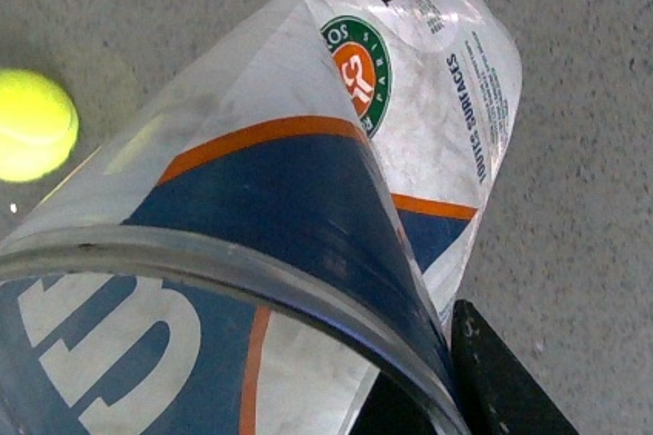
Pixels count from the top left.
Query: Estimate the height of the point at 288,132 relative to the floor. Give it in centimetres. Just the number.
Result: 25.5
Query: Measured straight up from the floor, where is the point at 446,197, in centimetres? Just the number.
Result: 19.3
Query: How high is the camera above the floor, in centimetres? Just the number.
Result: 33.3
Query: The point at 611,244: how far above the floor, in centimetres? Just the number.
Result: 0.0
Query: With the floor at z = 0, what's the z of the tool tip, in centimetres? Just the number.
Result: 25.1
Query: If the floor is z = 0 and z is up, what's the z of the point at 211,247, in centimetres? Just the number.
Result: 28.2
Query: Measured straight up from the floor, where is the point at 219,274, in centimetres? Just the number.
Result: 28.5
